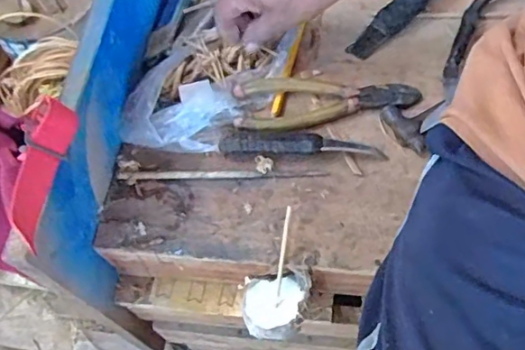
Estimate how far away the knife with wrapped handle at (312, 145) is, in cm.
47.4
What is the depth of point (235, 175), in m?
0.47
